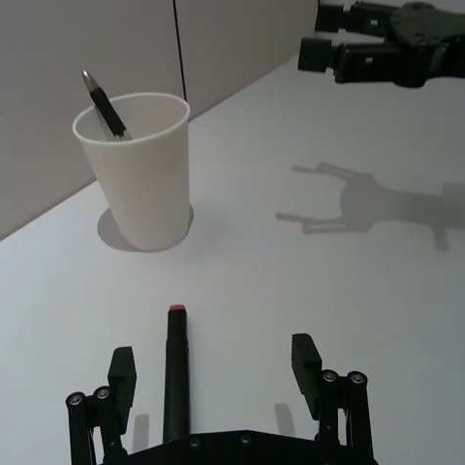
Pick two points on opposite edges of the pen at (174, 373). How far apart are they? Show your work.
Physical size ≈ 1.5 cm
Edge pixels: (165, 373), (189, 373)
Apparent size = 189 − 165 = 24 px
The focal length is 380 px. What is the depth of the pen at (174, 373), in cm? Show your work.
Distance from the camera = focal length × physical size ÷ apparent size = 380 × 1.5 ÷ 24 = 23.8 cm
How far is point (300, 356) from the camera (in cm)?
16.4
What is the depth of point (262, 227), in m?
0.36
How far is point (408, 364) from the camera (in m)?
0.24
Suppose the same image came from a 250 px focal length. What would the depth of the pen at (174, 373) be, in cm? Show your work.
Distance from the camera = focal length × physical size ÷ apparent size = 250 × 1.5 ÷ 24 = 15.6 cm
